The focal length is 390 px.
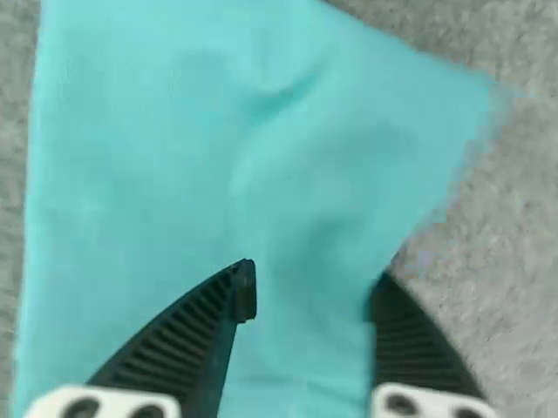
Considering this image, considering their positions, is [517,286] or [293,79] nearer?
[293,79]

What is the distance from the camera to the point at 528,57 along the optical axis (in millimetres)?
171

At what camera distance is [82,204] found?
0.448 feet

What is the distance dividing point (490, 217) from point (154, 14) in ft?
0.55

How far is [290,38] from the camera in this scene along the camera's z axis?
0.13m

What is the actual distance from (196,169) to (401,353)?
0.292 ft

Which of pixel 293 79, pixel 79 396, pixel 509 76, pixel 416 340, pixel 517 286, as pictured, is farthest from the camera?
pixel 517 286

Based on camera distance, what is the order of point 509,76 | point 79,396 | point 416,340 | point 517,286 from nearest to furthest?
point 79,396 < point 416,340 < point 509,76 < point 517,286

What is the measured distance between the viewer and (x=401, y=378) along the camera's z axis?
0.272 ft

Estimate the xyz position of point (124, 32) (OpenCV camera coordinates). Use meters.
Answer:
(-0.056, -0.060, 0.134)

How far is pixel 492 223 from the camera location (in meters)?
0.19

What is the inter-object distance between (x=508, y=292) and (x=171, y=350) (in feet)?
0.59

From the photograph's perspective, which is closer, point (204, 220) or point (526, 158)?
point (204, 220)

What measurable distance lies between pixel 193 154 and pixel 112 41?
0.154 ft

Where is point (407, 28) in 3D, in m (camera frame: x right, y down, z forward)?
(0.049, -0.074, 0.162)

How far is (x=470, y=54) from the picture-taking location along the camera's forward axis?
16.6cm

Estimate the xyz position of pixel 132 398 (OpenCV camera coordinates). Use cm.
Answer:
(-2.9, 3.5, 7.4)

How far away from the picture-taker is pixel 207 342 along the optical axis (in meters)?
0.10

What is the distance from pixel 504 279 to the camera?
201 millimetres

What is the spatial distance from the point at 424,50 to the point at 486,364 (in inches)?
6.53

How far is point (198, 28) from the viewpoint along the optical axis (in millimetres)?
135

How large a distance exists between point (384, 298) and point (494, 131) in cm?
10.9
